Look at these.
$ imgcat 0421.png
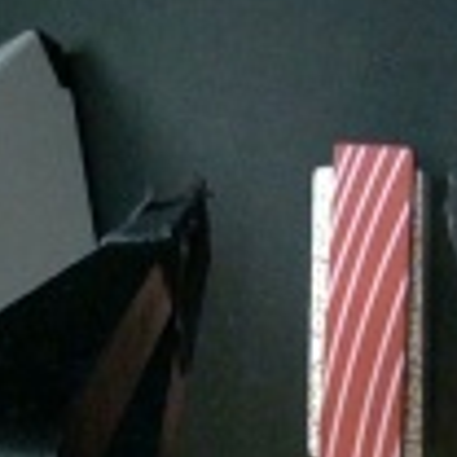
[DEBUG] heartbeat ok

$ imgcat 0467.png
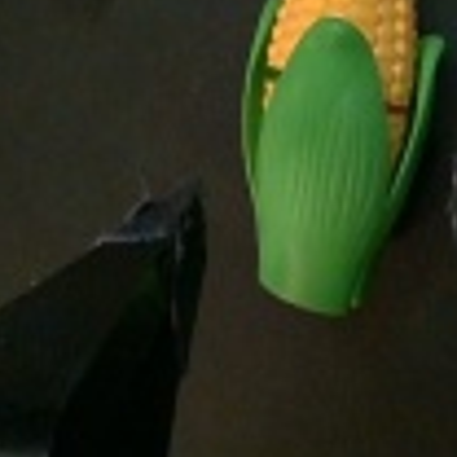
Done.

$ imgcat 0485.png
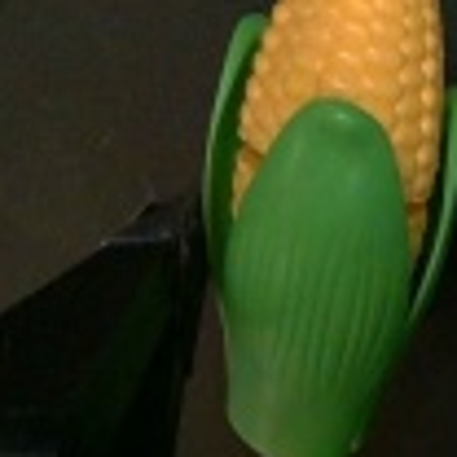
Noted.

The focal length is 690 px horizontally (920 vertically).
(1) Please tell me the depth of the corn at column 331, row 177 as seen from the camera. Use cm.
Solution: 11.1
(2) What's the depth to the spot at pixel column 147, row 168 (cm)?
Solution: 16.3
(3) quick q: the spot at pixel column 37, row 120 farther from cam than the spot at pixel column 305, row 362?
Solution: yep
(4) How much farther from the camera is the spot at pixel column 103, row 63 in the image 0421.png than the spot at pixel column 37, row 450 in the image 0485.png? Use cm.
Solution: 19.3
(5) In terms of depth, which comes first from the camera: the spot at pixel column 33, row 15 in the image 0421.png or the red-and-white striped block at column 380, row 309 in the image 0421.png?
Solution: red-and-white striped block at column 380, row 309 in the image 0421.png
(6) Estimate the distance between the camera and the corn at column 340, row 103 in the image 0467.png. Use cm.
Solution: 16.3
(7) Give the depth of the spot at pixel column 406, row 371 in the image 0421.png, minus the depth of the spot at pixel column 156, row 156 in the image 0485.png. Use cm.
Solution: 3.1
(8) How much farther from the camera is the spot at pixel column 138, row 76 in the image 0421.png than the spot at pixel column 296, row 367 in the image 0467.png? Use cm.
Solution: 4.9
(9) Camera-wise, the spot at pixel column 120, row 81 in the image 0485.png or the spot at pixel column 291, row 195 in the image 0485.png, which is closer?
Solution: spot at pixel column 291, row 195 in the image 0485.png
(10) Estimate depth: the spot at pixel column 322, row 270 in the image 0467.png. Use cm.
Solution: 17.0
